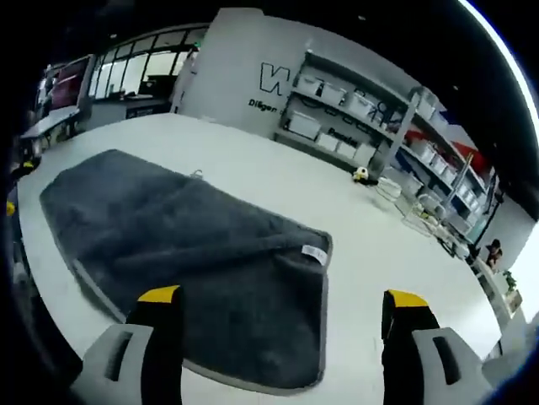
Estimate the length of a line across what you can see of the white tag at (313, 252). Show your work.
True span ≈ 4.8 cm
Opposite edges: (303, 246), (326, 260)
Span in pixels = √((326 − 303)² + (260 − 246)²) = 27 px
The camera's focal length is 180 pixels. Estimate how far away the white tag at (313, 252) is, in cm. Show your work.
Distance from the camera = focal length × true span / span in pixels = 180 × 4.8 / 27 = 32.0 cm
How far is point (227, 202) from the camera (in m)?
0.34
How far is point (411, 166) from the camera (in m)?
2.49
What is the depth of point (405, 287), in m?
0.31
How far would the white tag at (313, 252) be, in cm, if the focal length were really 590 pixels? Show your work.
Distance from the camera = focal length × true span / span in pixels = 590 × 4.8 / 27 = 104.9 cm
